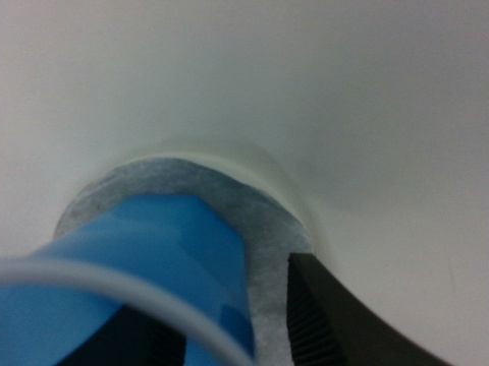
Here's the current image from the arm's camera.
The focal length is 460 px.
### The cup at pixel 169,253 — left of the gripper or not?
yes

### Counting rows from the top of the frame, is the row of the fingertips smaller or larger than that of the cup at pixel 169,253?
larger

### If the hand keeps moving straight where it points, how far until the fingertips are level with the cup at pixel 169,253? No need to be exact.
1 centimeter

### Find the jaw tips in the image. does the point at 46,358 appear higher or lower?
lower

